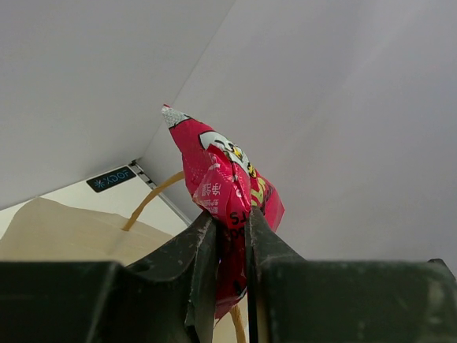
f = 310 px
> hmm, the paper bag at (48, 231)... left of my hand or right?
left
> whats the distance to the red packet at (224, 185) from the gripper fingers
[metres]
0.029
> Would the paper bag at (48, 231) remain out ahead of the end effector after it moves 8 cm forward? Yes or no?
No.
